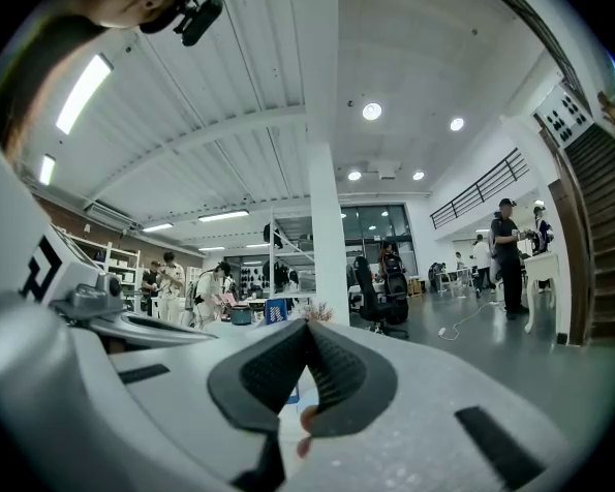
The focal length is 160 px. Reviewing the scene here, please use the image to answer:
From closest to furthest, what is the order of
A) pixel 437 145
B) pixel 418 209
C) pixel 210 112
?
pixel 210 112 → pixel 437 145 → pixel 418 209

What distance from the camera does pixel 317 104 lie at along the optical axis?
3.985 ft

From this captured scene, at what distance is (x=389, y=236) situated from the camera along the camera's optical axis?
6.487 m

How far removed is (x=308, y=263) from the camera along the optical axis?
2.286 m

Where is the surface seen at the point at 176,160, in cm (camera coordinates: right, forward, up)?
(-203.4, 179.9, 131.5)

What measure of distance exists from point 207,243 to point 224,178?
3.345 meters

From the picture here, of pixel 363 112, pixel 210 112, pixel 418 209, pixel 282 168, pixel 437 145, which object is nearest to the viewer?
pixel 210 112

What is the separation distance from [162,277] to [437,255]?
8514mm

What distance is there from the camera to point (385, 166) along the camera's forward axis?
5.407 meters

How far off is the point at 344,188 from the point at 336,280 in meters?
6.155

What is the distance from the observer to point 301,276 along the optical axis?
214.3cm

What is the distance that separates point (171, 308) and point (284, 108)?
349.1 cm

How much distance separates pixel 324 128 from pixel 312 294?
1784mm

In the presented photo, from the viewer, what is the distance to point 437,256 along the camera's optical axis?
528.9 cm

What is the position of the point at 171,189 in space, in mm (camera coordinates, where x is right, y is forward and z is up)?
(-2768, 2453, 1134)

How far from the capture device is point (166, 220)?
3463mm

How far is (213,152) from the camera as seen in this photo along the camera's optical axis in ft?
6.029

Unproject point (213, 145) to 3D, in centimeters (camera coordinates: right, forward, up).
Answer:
(-128.2, 170.7, 137.0)

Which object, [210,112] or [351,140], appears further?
[351,140]

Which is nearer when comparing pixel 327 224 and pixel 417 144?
pixel 327 224

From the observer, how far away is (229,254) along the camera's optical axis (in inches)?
210.45

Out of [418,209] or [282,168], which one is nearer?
[282,168]

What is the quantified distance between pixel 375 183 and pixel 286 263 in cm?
606.6
